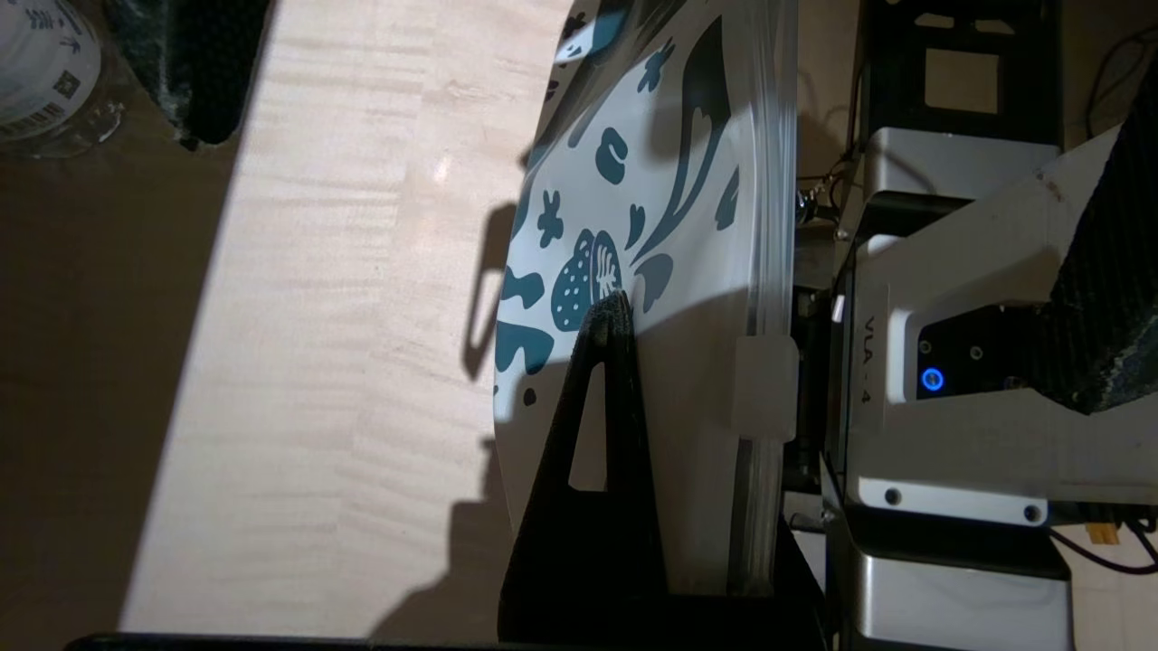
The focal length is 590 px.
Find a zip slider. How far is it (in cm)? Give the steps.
Location: (766, 390)
Opposite edges: (762, 439), (768, 335)
Apparent span = √((768 − 762)² + (439 − 335)²) = 104 px
Physical span ≈ 1.3 cm
Distance = focal length × physical span ÷ apparent span = 590 × 1.3 ÷ 104 = 7.4 cm
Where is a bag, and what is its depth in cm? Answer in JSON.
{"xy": [633, 182], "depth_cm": 12.1}
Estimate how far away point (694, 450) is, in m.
0.072
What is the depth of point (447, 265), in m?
0.268
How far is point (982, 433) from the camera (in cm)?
28.3
